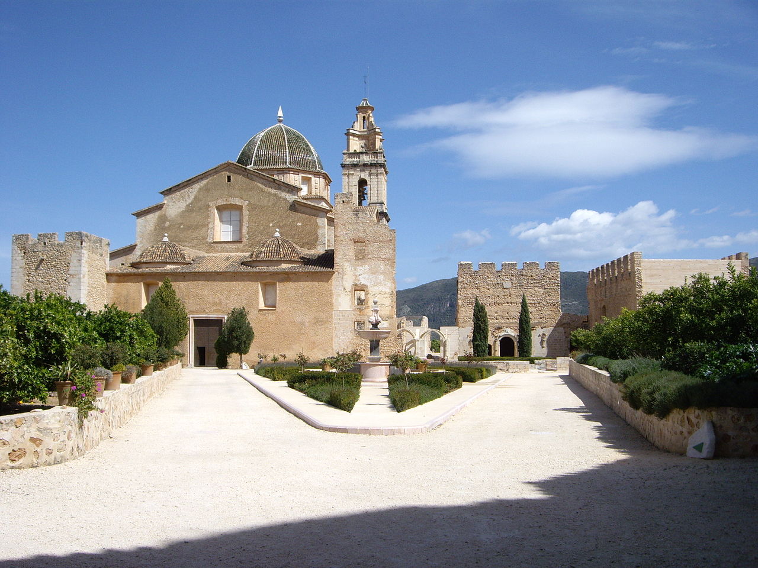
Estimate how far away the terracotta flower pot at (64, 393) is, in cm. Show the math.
Opposite edges: (64, 380), (64, 406)
Physical size ~ 32.5 cm
Size in pixels = 406 - 380 = 26 px
Focal length ~ 690 px
Depth = focal length * physical size / size in pixels = 690 * 32.5 / 26 = 862.5 cm
